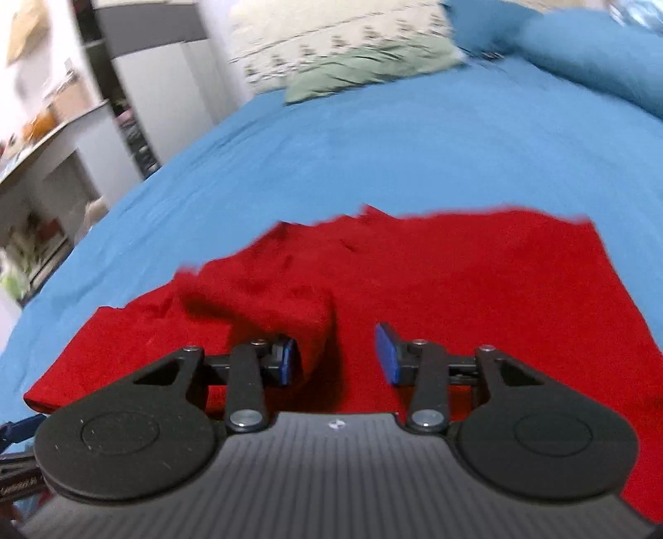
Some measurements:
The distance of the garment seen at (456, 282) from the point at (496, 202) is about 0.119 metres.
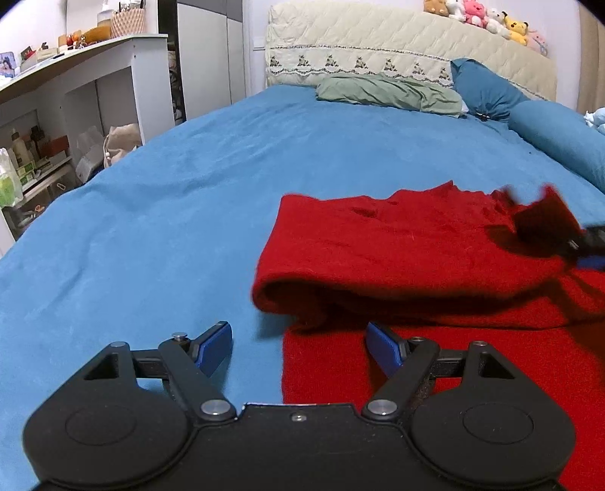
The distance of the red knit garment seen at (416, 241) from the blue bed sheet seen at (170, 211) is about 0.242 metres.
